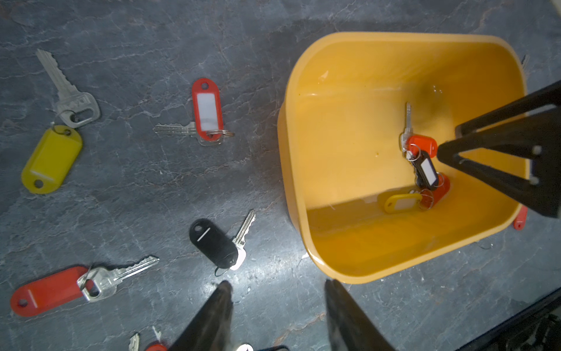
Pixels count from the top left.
In the real world, the longest dimension of the black-tagged key @ <207, 237> is about 5.0 cm.
The z-distance from the camera to the red tag @ <205, 91> is 16.6 cm.
The red tag @ <205, 91> is roughly 2.2 cm across.
As far as I can tell, the red-tagged key @ <425, 143> is 22.7 cm from the camera.
A string stretched from the black-tagged key @ <207, 237> to the red tag @ <205, 91> would measure 11.6 cm.
